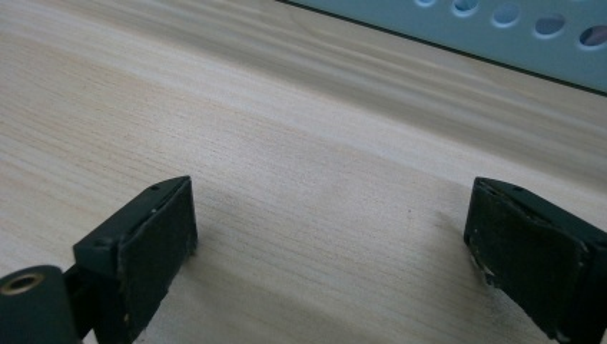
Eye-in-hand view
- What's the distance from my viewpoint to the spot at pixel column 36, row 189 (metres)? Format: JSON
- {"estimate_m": 0.108}
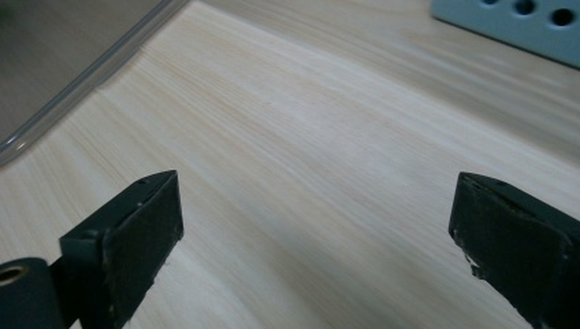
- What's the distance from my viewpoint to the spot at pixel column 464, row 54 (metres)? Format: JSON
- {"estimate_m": 0.156}
